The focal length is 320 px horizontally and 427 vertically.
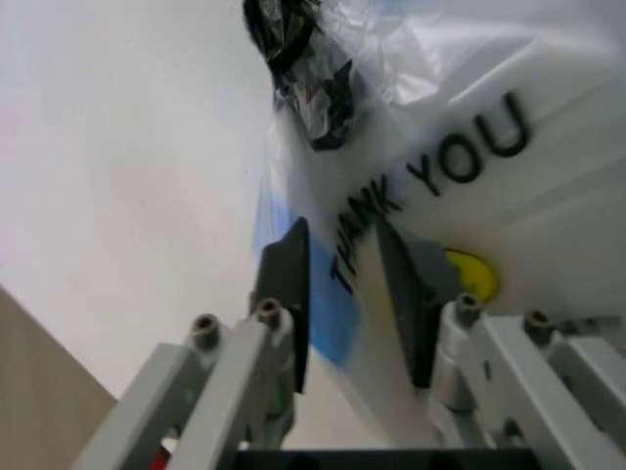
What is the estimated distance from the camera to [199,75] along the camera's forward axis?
0.340 m

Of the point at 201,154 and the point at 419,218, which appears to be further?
the point at 201,154

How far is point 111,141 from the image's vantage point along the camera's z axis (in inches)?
16.62

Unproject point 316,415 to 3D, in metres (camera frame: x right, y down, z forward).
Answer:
(0.014, 0.214, 0.513)

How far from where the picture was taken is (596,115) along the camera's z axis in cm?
19.6

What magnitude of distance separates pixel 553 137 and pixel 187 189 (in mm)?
380

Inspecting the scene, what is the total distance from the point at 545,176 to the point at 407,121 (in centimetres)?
10.0

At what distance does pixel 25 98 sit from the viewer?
440 millimetres

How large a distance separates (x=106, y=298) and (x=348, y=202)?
0.515 meters

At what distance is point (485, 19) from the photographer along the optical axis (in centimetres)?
20.4

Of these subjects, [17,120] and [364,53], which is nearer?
[364,53]

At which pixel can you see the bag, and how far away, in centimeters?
(460, 147), 23.4 centimeters

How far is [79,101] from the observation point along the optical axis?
0.411 meters

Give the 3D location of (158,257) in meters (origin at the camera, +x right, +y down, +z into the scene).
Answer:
(-0.229, 0.021, 0.487)

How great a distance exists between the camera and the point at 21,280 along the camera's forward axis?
67.5 centimetres

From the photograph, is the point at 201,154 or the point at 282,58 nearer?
the point at 282,58

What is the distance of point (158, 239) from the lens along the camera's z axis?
47.2cm

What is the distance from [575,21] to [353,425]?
0.450 metres
